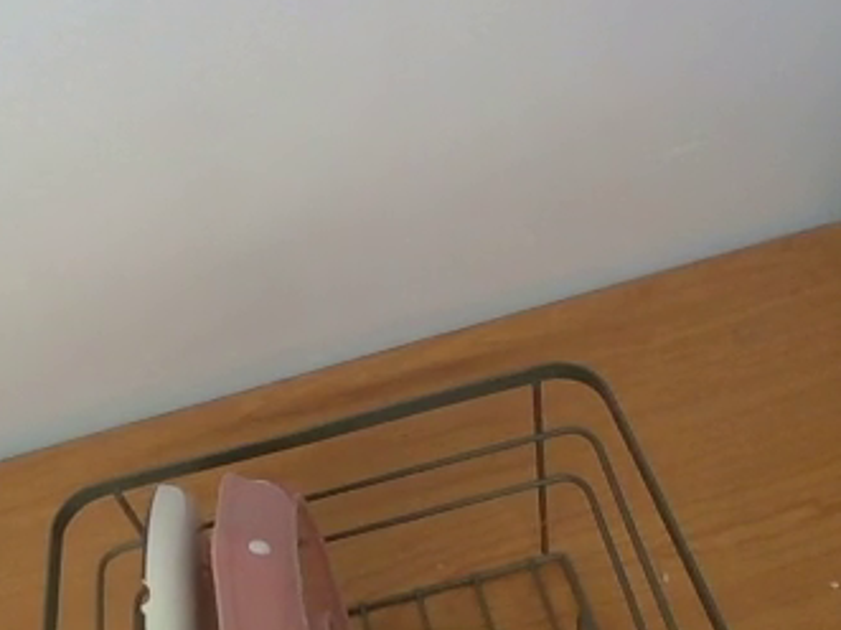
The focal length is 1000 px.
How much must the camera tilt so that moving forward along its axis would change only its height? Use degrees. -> 48
